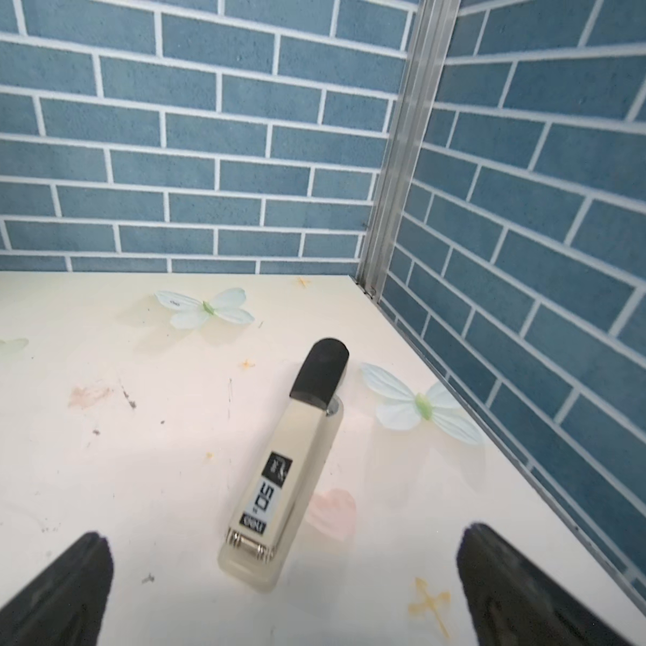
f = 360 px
Taken left-right from the claw, the black cap located at (321, 373) is located 3cm to the right.
Counting only the direction the gripper points, the black cap located at (321, 373) is ahead of the jaw tips by 15cm.
